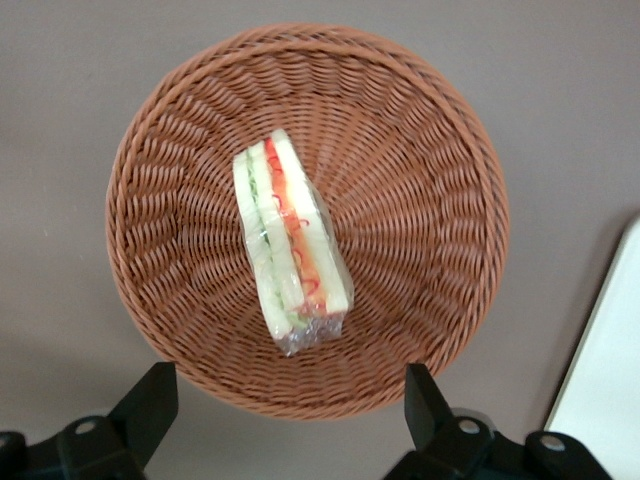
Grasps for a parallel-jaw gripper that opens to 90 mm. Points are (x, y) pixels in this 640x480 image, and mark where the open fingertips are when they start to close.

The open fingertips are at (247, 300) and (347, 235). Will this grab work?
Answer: Yes

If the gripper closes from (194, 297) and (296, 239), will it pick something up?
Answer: No

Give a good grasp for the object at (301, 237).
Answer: [[244, 288], [353, 246]]

